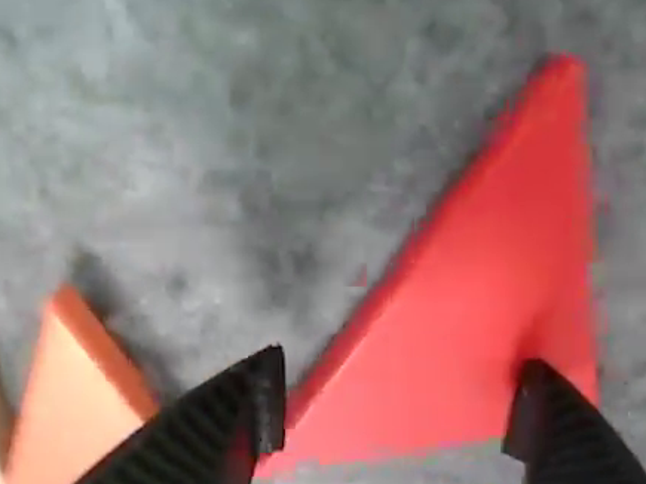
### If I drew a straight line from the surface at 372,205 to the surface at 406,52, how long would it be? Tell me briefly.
Close to 24mm.

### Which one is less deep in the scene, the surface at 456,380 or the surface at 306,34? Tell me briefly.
The surface at 306,34, by the look of it.

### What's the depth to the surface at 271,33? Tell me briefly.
I'd estimate 98mm.

